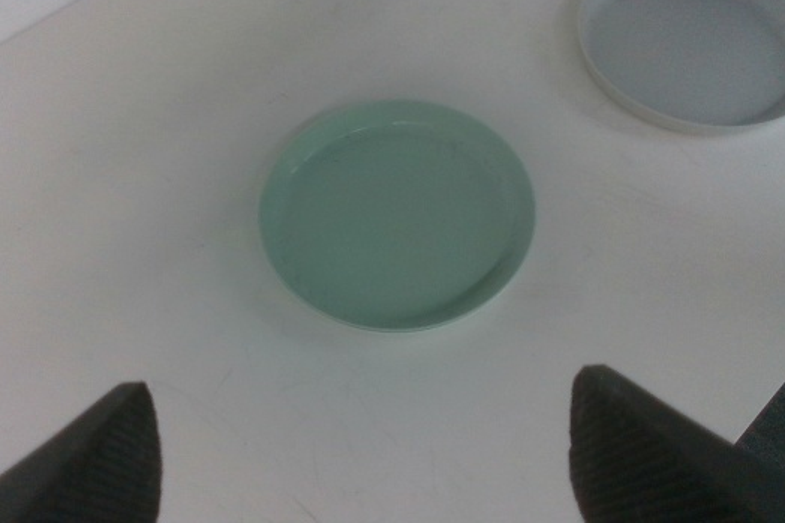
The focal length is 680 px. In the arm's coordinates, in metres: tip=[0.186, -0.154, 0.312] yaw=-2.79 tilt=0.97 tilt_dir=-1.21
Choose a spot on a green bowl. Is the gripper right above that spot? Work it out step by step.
Green bowl: at (399, 195)
Spot straight below the gripper: below the picture
Error right in the picture ≈ 0.028 m
Error up in the picture ≈ 0.267 m
Picture right, in the arm's axes = (cos(yaw), sin(yaw)) = (cos(-2.79), sin(-2.79)) = (-0.939, -0.344)
Picture up, in the arm's axes = (-sin(yaw), cos(yaw)) = (0.344, -0.939)
Move = error right · picture right + error up · picture up = 0.028 · (-0.939, -0.344) + 0.267 · (0.344, -0.939) = (0.066, -0.260) m
Target = tip + move = (0.186, -0.154) + (0.066, -0.260) = (0.252, -0.414) m
Distance to move = √(0.066² + (-0.260)²) = 0.268 m
Lined up (within 0.02 m)? 0.268 ≥ 0.02, so no
